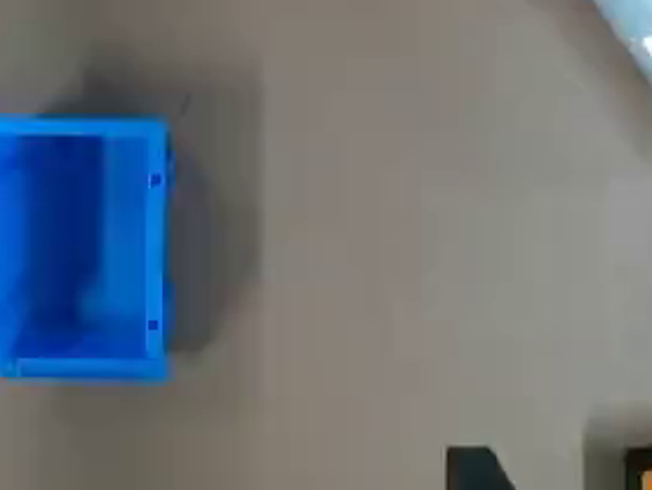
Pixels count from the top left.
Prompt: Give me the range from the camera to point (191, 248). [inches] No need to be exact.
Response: approximately 24 inches

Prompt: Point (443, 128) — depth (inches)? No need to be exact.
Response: approximately 24 inches

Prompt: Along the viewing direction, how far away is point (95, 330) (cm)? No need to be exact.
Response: approximately 62 centimeters

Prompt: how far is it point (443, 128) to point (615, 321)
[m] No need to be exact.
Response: approximately 0.18 meters

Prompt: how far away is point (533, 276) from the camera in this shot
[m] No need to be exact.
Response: approximately 0.64 meters

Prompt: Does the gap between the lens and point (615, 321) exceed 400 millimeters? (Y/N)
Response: Y

